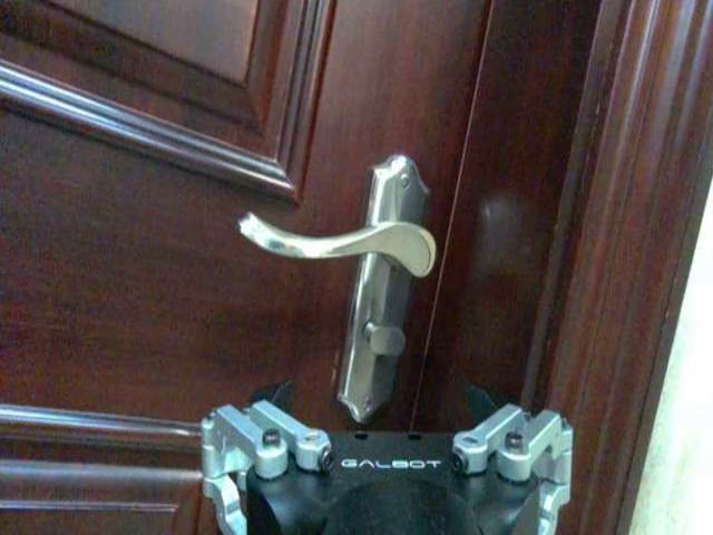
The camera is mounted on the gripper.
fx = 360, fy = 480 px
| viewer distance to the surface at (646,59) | 18.6 centimeters |
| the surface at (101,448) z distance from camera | 23.7 centimeters |
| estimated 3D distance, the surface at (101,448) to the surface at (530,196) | 30.1 centimeters |
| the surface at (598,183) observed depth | 18.9 centimeters |
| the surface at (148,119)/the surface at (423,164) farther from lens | the surface at (423,164) |
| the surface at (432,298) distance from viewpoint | 29.4 centimeters |
